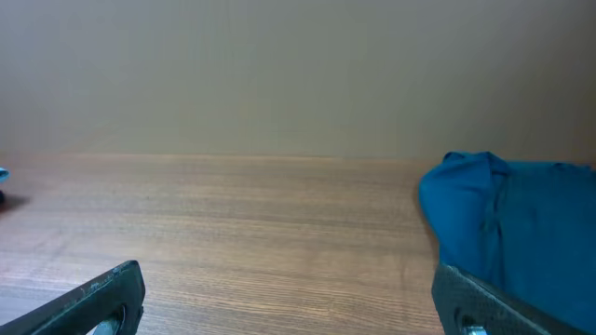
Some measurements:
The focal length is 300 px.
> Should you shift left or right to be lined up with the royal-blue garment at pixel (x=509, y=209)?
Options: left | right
right
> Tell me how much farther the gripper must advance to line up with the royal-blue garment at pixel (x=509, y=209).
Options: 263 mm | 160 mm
263 mm
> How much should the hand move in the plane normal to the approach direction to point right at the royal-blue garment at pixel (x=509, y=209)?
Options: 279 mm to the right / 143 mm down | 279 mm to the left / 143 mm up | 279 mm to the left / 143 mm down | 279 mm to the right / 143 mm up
279 mm to the right / 143 mm down
